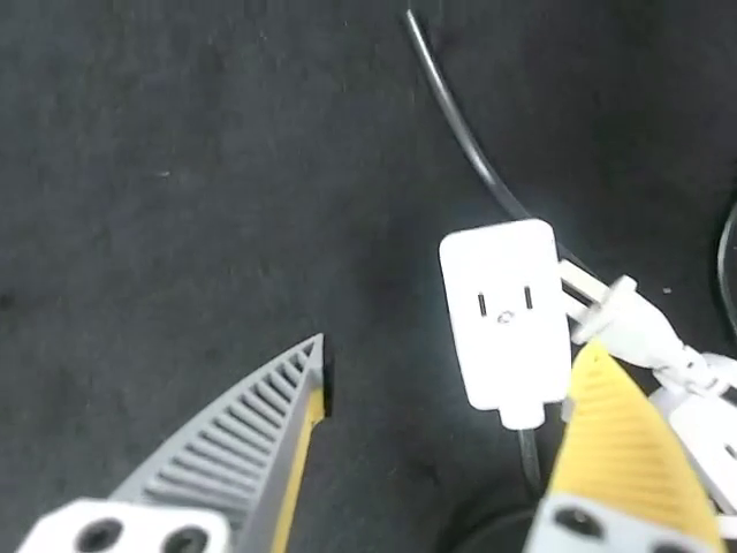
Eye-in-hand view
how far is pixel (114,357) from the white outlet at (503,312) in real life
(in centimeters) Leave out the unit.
11.6
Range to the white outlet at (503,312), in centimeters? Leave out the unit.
14.0
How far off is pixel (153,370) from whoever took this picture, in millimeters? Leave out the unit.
160
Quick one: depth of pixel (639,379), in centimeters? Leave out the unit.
16.3
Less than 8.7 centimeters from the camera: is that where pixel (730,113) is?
nope
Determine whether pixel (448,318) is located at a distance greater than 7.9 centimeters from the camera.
yep
